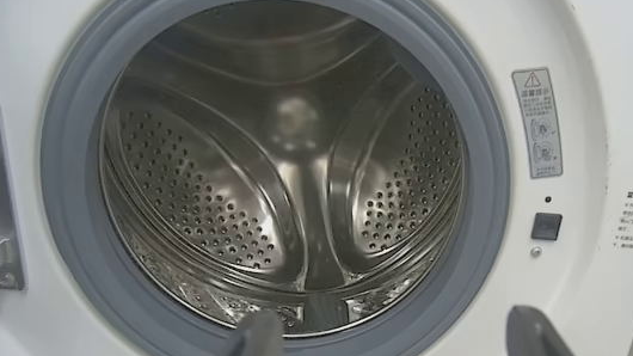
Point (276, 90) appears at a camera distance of 81.1 centimetres.
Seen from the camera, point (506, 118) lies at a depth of 44.2 centimetres.
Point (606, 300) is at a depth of 46.1 centimetres.
